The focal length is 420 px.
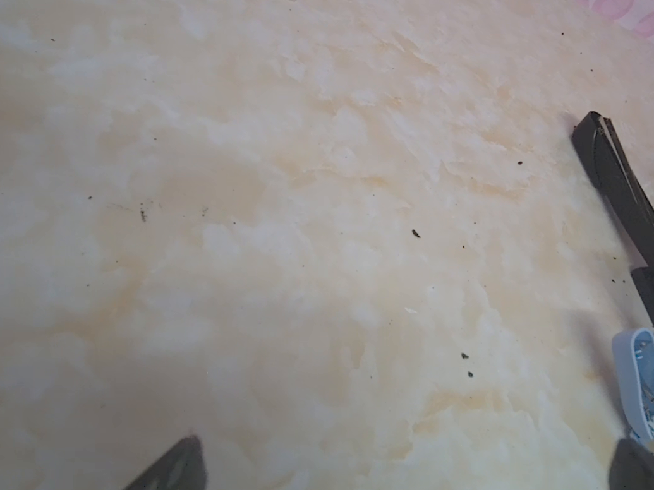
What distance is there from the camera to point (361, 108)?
29.4 centimetres

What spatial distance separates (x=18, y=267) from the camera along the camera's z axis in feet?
0.65

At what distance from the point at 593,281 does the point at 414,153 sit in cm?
16.3

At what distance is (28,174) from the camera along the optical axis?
8.43 inches

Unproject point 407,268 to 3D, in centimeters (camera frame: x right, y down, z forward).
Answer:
(5.0, 1.3, 24.9)

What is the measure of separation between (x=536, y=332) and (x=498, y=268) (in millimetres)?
45

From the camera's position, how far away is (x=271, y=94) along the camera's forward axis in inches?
10.85

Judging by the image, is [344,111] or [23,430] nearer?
[23,430]

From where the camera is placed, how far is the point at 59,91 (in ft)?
0.77

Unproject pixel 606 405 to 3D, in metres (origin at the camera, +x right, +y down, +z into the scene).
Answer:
(0.178, 0.096, 0.246)

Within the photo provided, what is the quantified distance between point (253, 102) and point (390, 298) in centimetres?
14.0

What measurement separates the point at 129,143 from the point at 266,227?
78mm

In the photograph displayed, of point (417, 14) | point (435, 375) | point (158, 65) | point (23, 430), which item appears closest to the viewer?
point (23, 430)

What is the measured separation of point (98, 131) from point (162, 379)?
0.12 metres

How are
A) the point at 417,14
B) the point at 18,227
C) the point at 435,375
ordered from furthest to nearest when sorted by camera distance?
the point at 417,14
the point at 435,375
the point at 18,227

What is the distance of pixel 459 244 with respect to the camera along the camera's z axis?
10.52 inches

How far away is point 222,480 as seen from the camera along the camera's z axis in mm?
182

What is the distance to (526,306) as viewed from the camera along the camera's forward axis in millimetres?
262

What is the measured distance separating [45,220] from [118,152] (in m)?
0.04

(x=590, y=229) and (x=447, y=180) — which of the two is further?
(x=590, y=229)

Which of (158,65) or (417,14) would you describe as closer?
(158,65)

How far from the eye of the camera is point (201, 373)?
0.646 ft

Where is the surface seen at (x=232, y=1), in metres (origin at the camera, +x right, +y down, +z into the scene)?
(-0.063, -0.158, 0.302)
